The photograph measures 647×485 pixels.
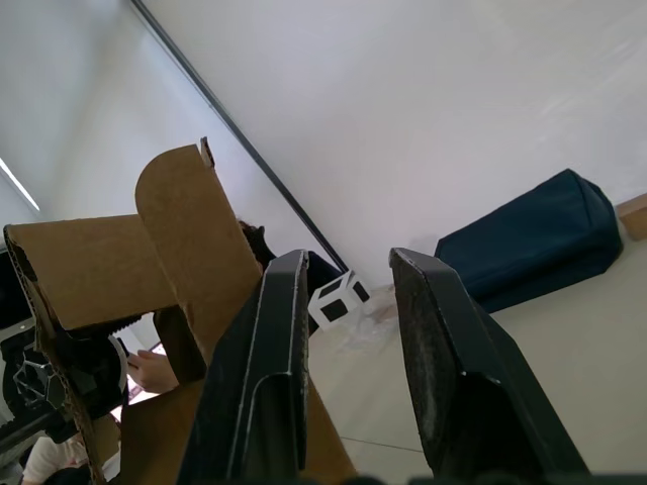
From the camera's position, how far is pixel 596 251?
0.40 metres

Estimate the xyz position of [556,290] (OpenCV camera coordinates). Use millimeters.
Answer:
(256, 54, 433)

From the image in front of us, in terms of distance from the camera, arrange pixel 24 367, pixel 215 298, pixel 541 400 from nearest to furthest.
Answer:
pixel 541 400 → pixel 215 298 → pixel 24 367

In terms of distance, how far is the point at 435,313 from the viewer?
0.07 meters

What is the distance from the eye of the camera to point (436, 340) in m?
0.07

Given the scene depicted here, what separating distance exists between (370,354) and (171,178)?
557 millimetres

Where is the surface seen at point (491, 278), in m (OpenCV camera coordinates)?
(0.195, 0.043, 0.461)

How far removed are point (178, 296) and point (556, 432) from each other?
7.8cm

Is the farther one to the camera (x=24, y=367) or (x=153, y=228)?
(x=24, y=367)

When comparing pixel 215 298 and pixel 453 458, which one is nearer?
pixel 453 458

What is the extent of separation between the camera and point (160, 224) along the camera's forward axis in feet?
0.30

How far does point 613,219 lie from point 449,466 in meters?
0.43

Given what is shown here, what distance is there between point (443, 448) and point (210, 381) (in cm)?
4.0

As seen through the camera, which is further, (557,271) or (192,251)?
(557,271)

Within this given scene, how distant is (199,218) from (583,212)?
44.5cm

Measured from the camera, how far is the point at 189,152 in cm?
9.7

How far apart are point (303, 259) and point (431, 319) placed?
0.03 metres

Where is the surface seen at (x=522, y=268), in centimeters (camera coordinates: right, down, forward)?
(21.9, 3.0, 43.6)

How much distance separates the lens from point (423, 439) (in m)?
0.07

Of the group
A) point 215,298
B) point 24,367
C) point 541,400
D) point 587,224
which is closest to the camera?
point 541,400

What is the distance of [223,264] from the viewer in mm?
92

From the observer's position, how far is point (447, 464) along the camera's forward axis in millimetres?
67

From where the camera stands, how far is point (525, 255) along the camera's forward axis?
439mm
